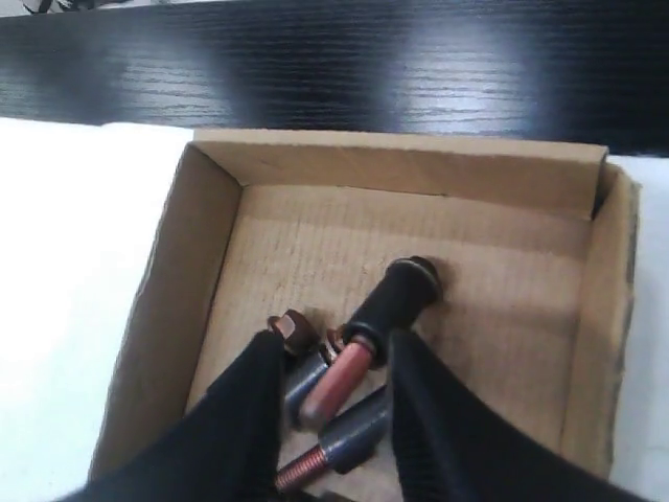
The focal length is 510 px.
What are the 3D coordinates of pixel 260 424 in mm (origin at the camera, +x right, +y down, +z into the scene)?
(-13, 35, 91)

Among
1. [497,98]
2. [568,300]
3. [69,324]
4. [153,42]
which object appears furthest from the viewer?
[153,42]

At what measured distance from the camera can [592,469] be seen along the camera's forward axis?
136 mm

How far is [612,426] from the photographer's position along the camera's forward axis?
137mm

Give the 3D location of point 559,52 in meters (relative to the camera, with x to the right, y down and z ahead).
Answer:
(0.090, -0.070, 0.207)

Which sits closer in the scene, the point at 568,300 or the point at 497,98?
the point at 568,300

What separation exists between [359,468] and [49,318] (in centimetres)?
18.2

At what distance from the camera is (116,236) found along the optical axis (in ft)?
0.878

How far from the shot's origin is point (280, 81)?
0.844 ft

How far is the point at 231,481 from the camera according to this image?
6.5cm

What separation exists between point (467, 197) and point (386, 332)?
0.203 feet

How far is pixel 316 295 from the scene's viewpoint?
0.216 meters

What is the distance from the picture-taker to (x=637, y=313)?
173 millimetres

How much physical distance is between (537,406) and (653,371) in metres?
0.038

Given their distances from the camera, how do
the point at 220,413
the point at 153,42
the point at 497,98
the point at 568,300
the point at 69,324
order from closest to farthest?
the point at 220,413
the point at 568,300
the point at 497,98
the point at 69,324
the point at 153,42

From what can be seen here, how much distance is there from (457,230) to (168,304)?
0.402ft

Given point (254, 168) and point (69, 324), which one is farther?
point (69, 324)

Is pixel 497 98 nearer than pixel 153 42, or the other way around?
pixel 497 98

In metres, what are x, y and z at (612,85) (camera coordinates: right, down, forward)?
(0.105, -0.054, 0.196)

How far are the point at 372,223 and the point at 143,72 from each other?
17.4cm

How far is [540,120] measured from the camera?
204mm

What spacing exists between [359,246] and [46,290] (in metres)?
0.179

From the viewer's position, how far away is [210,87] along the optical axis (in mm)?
274
